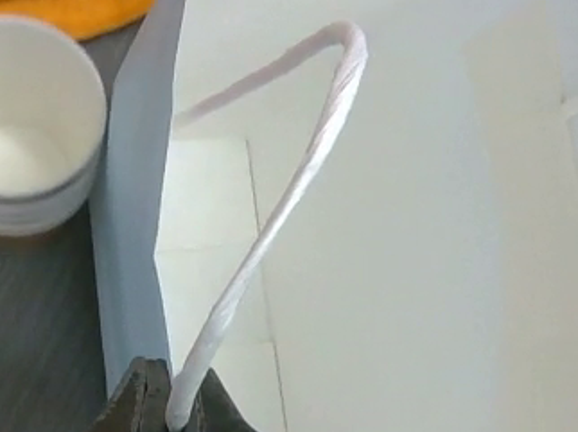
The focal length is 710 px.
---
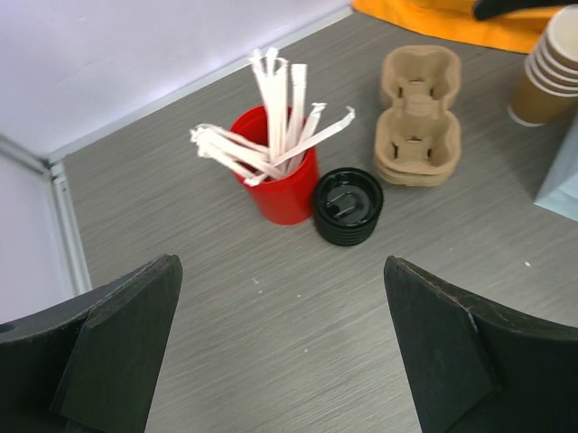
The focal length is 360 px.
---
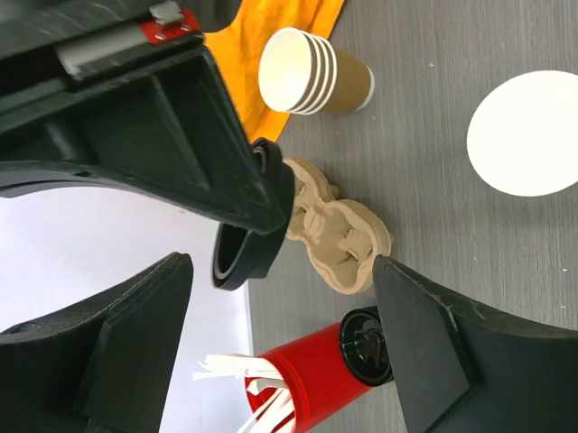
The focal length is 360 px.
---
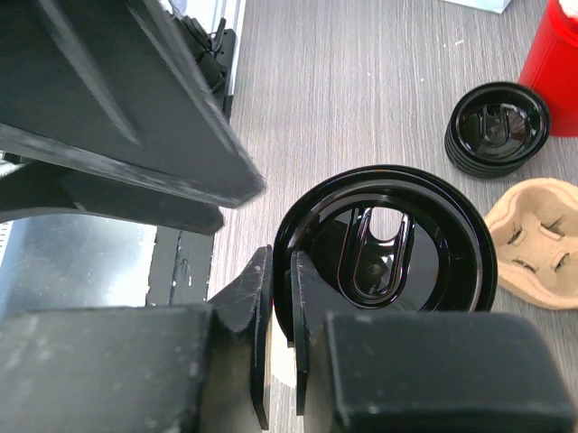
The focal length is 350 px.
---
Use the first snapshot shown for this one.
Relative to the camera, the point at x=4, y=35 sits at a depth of 32cm.
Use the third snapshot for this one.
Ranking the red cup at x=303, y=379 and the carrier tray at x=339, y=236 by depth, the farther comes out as the carrier tray.
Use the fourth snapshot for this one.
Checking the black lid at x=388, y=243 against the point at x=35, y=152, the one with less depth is the point at x=35, y=152.
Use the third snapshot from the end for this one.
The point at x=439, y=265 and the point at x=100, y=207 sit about 54cm from each other.
